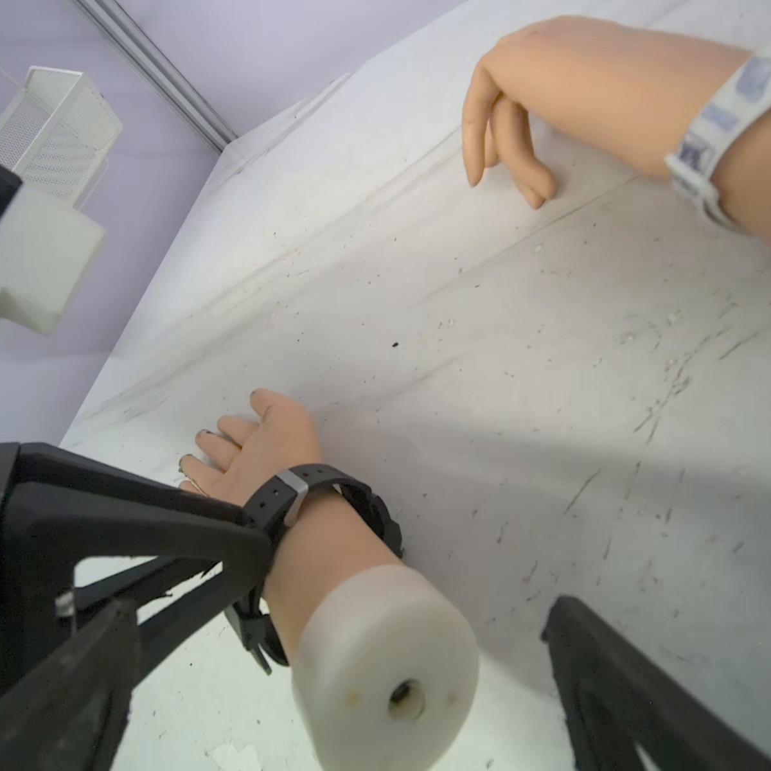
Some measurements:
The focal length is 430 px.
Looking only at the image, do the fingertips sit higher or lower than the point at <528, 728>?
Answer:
higher
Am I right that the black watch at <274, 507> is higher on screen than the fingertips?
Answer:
yes
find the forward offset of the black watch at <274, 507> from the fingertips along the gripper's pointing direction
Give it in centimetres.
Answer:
6.1 cm
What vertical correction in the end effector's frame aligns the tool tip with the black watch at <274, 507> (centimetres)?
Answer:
2.5 cm down
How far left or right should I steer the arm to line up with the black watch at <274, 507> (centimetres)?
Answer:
2.5 cm left
